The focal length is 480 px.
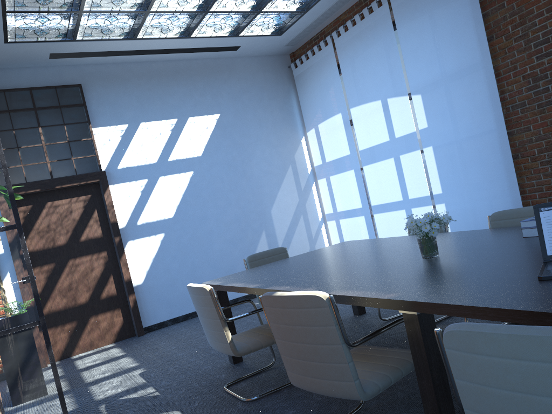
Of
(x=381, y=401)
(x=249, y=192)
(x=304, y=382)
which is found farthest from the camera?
(x=249, y=192)

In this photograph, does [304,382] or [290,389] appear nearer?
[304,382]

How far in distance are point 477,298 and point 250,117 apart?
666cm

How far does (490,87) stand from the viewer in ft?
17.3

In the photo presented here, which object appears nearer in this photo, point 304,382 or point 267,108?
point 304,382

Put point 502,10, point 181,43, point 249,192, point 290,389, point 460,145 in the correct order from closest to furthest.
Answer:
point 290,389 < point 502,10 < point 460,145 < point 181,43 < point 249,192

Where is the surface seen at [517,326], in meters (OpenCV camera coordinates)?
(0.59, 0.25, 1.17)

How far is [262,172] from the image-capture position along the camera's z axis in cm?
813

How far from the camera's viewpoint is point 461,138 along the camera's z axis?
5.73 meters

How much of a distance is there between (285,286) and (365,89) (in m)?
4.58

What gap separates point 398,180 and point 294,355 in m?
4.79

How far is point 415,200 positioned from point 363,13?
2.78 metres

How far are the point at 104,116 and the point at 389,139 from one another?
4.14 metres

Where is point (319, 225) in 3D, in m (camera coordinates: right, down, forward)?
(0.79, -0.01, 8.58)

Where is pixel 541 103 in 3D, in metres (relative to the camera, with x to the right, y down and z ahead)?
(2.73, -1.26, 4.90)

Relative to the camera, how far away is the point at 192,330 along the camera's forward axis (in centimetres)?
649

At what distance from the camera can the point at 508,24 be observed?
5.03 m

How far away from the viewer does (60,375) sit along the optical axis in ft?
18.5

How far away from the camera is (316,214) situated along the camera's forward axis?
856 cm

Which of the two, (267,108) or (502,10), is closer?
(502,10)

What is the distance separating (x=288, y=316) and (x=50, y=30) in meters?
5.10

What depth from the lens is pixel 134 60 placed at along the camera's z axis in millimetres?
7177

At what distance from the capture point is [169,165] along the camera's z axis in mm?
7371
